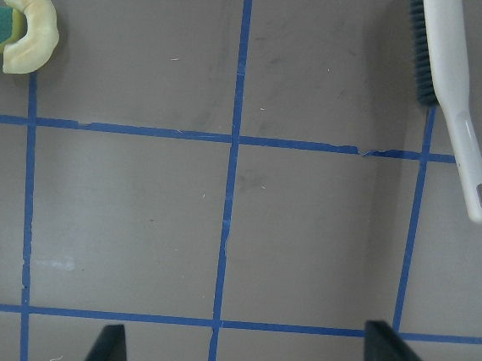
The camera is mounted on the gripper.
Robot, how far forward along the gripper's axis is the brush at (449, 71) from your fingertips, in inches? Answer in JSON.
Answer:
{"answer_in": 11.0}
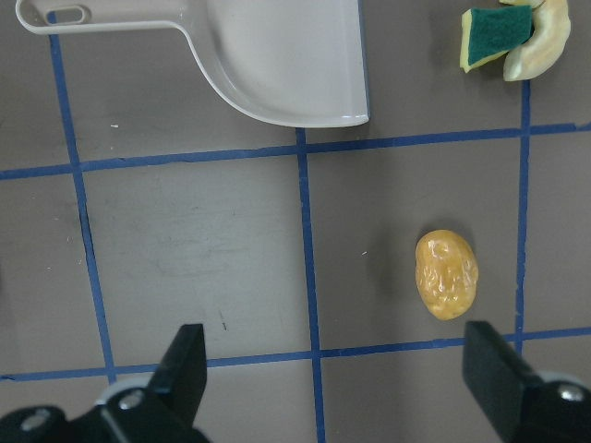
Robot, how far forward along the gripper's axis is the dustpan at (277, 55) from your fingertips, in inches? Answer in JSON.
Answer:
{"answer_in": 12.3}
